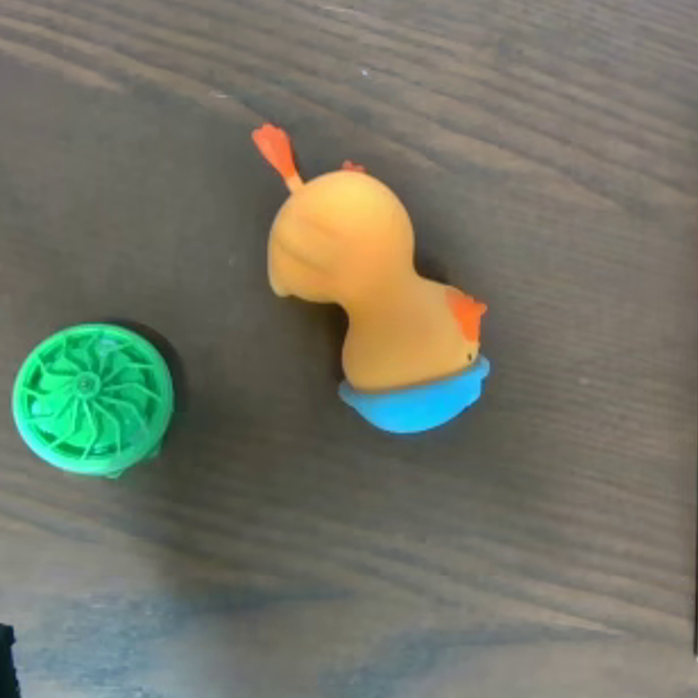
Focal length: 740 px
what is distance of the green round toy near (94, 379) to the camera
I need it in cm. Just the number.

24.4

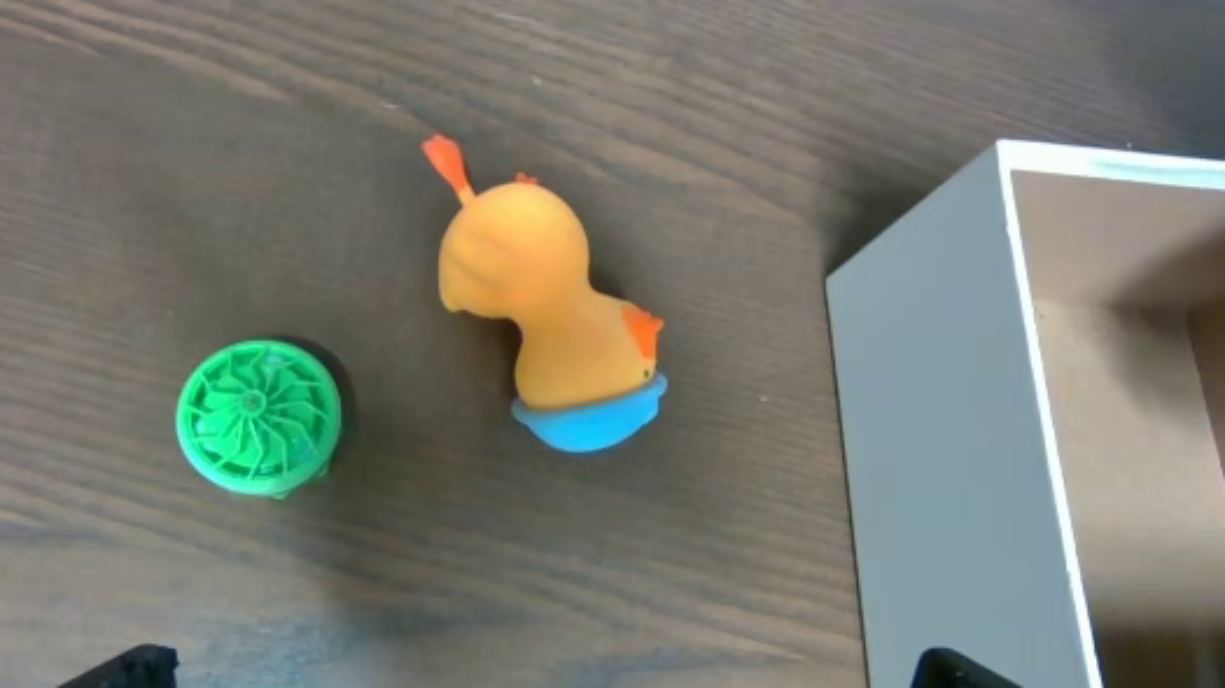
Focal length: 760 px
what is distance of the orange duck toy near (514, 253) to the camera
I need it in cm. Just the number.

25.1

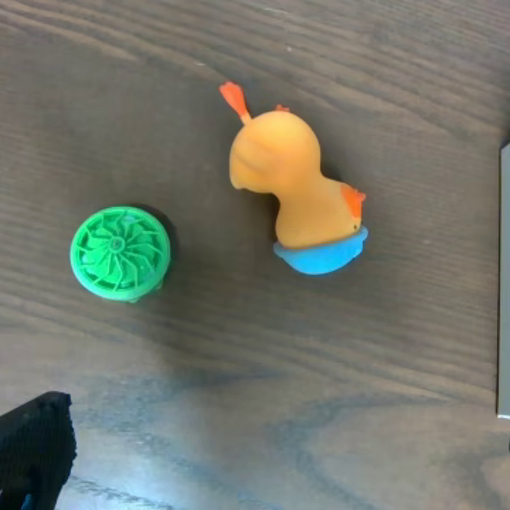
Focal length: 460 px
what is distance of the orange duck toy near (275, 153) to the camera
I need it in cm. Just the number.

25.1

